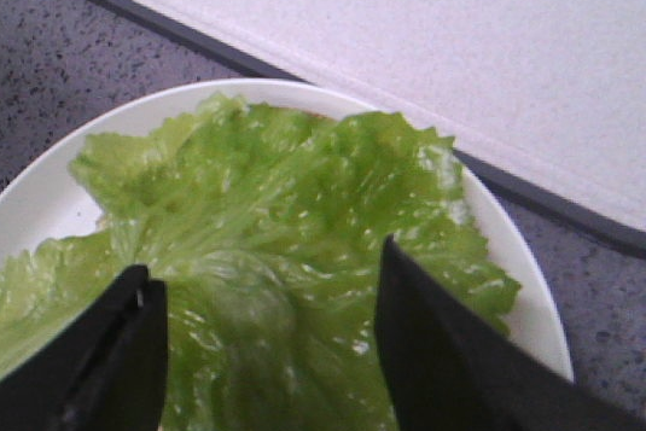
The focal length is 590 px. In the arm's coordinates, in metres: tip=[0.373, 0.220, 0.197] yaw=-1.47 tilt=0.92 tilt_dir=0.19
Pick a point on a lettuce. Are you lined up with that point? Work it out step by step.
Lettuce: at (261, 207)
Where the gripper would land if it went straight down: (289, 349)
Gap right in the image ≈ -0.006 m
Gap up in the image ≈ 0.039 m
Image right, in the arm's axes = (cos(yaw), sin(yaw)) = (cos(-1.47), sin(-1.47)) = (0.101, -0.995)
Image up, in the arm's axes = (-sin(yaw), cos(yaw)) = (0.995, 0.101)
Move = gap right × image right + gap up × image up = -0.006 × (0.101, -0.995) + 0.039 × (0.995, 0.101) = (0.038, 0.010) m
Target = tip + move = (0.373, 0.220) + (0.038, 0.010) = (0.411, 0.230) m
Distance to move = √(0.038² + 0.010²) = 0.039 m
Lined up (within 0.02 m)? 0.039 ≥ 0.02, so no
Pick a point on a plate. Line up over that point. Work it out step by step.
Plate: at (44, 204)
Where the gripper would land if it went straight down: (289, 349)
Gap right in the image ≈ -0.086 m
Gap up in the image ≈ 0.059 m
Image right, in the arm's axes = (cos(yaw), sin(yaw)) = (cos(-1.47), sin(-1.47)) = (0.101, -0.995)
Image up, in the arm's axes = (-sin(yaw), cos(yaw)) = (0.995, 0.101)
Move = gap right × image right + gap up × image up = -0.086 × (0.101, -0.995) + 0.059 × (0.995, 0.101) = (0.050, 0.092) m
Target = tip + move = (0.373, 0.220) + (0.050, 0.092) = (0.423, 0.312) m
Distance to move = √(0.050² + 0.092²) = 0.105 m
Lined up before the move (within 0.02 m)? 0.105 ≥ 0.02, so no
